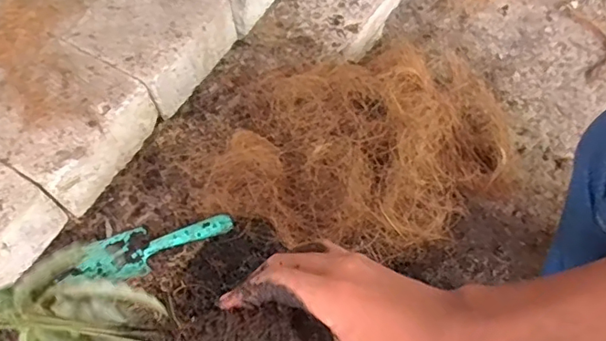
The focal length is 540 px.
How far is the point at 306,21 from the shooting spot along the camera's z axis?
3.118 feet

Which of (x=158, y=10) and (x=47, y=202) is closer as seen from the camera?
(x=47, y=202)

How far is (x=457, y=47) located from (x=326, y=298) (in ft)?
2.526

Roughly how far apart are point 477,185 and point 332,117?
22.5 centimetres

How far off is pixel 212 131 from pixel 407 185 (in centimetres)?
32.0

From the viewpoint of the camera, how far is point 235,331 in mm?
330

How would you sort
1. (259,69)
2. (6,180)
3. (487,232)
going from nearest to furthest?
1. (6,180)
2. (487,232)
3. (259,69)

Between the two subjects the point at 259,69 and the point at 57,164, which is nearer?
the point at 57,164

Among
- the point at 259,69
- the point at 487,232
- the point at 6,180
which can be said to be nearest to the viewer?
the point at 6,180

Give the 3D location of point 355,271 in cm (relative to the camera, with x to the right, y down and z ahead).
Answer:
(3.3, 6.4, 34.2)

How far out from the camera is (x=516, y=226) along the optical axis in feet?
2.709

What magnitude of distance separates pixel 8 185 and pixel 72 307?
1.102 feet

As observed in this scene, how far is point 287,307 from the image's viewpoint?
334 millimetres

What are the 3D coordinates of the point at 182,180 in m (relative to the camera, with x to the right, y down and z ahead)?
(-0.182, 0.014, 0.813)

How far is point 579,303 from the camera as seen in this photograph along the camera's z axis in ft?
1.062

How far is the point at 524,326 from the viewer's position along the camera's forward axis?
326 millimetres

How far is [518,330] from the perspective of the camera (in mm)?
326

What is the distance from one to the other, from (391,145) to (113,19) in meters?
0.480

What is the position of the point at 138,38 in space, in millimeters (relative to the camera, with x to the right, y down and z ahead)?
(-252, -202, 827)

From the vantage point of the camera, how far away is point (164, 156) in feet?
2.764

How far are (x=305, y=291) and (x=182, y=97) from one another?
61.8 centimetres

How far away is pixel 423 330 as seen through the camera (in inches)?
12.90

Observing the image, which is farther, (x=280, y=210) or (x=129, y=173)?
(x=129, y=173)
